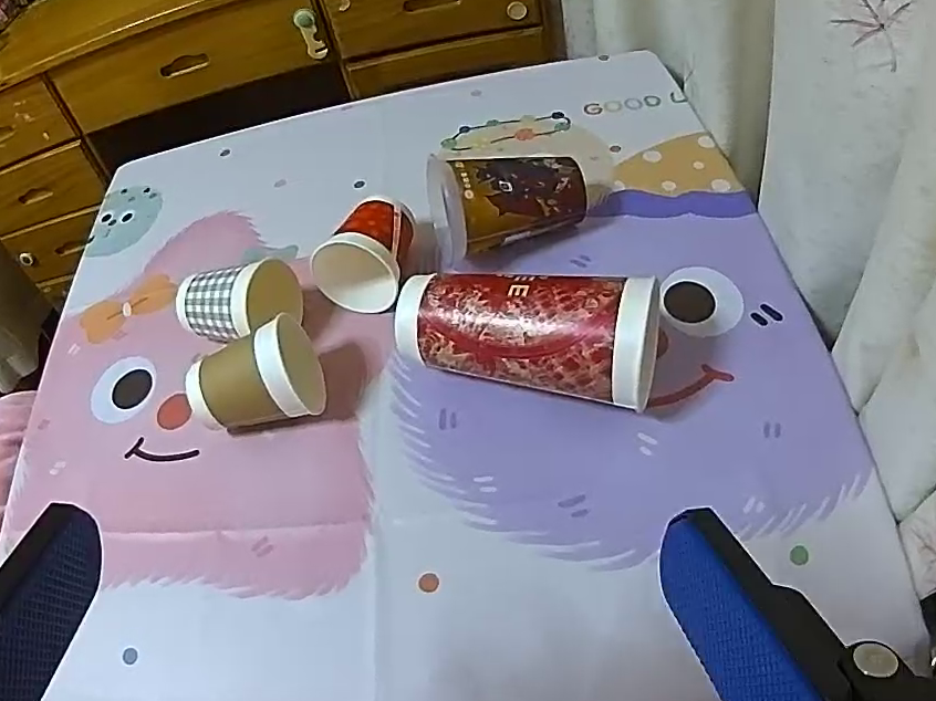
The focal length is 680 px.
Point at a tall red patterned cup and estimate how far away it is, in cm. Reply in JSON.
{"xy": [550, 333], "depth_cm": 43.4}
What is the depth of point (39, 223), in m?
1.449
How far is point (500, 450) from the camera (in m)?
0.468
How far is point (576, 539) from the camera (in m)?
0.413
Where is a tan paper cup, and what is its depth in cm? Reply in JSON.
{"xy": [261, 378], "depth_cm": 48.6}
